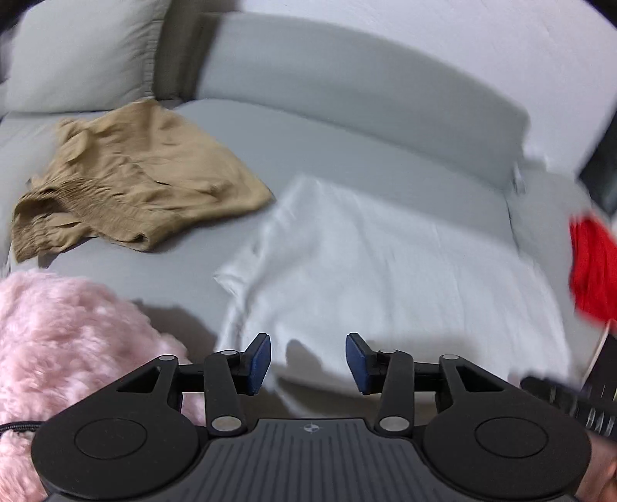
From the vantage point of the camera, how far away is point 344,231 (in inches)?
12.16

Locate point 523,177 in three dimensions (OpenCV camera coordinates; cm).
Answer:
(51.8, -22.5, 55.5)

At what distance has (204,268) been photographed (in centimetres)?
24.4

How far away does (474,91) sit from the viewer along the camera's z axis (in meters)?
0.53

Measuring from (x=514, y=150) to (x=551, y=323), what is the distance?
534 mm

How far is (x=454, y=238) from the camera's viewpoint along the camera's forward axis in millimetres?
375

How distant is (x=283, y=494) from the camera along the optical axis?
3.9 cm

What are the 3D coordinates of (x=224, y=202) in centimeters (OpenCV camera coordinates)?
(-10.0, -7.4, 30.7)

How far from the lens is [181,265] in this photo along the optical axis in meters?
0.24

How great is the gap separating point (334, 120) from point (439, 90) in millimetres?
270

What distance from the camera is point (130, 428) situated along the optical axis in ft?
0.17

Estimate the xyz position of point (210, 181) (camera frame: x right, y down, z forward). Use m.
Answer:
(-0.120, -0.100, 0.310)

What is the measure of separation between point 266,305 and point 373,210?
0.21 metres

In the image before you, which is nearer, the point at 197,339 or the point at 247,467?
the point at 247,467

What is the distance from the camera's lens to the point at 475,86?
1.730ft

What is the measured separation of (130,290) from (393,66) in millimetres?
689

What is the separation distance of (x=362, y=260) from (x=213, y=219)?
0.16 m

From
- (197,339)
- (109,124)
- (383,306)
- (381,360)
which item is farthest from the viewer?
(109,124)

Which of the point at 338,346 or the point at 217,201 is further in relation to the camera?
the point at 217,201

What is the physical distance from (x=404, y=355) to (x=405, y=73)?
2.268ft

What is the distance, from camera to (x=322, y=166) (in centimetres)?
45.0

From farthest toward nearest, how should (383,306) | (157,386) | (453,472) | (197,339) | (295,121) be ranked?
(295,121) → (383,306) → (197,339) → (157,386) → (453,472)

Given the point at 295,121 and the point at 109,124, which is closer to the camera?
the point at 109,124
